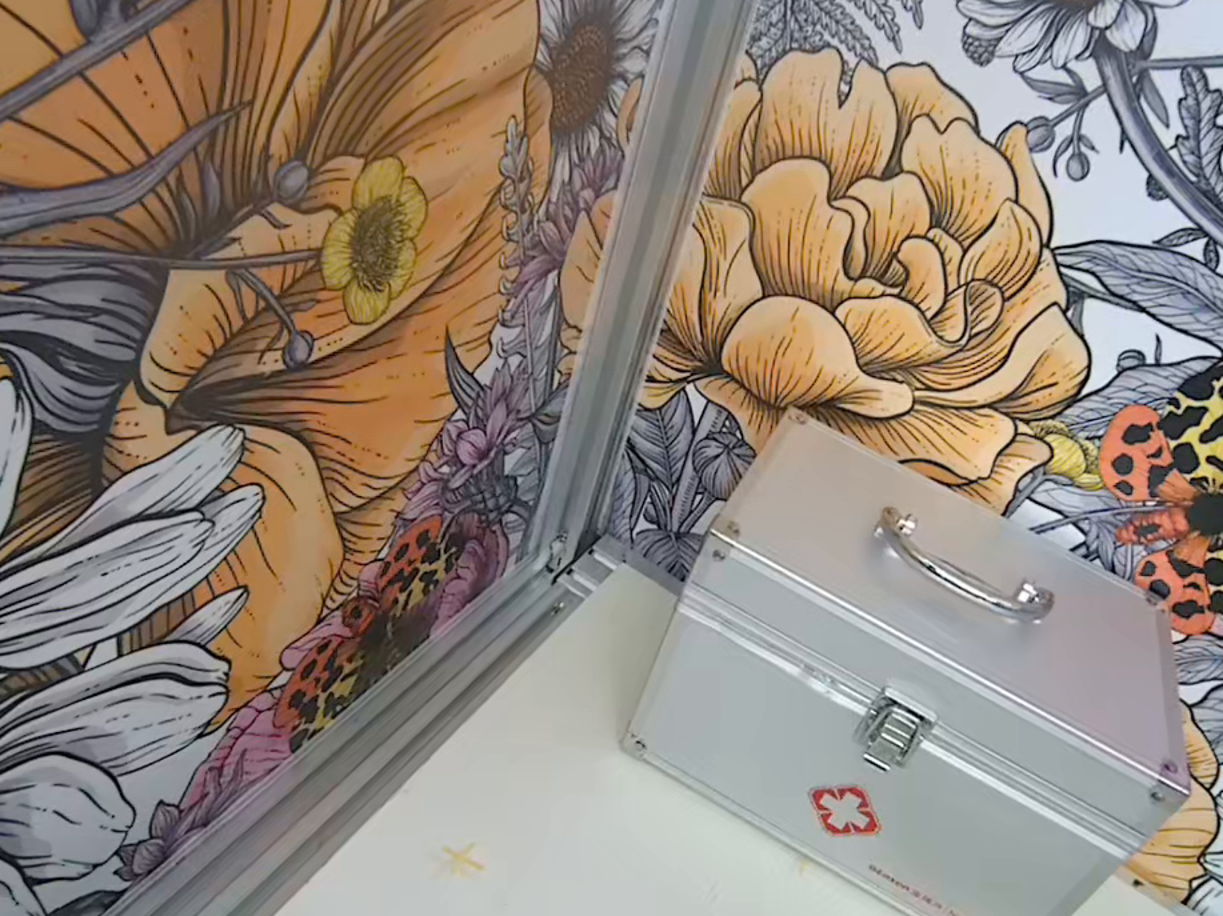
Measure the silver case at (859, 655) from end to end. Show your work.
Real span ~ 24.7 cm
Edge pixels: (698, 561), (1156, 830)
Span in the image = sqrt((1156 - 698)**2 + (830 - 561)**2) = 531 px
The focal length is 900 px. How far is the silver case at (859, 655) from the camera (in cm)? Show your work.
Depth = focal length * real span / span in the image = 900 * 24.7 / 531 = 41.9 cm
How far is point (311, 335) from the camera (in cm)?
35.4
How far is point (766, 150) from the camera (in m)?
0.530
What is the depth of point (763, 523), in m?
0.457
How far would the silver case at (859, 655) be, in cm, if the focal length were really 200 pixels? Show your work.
Depth = focal length * real span / span in the image = 200 * 24.7 / 531 = 9.3 cm
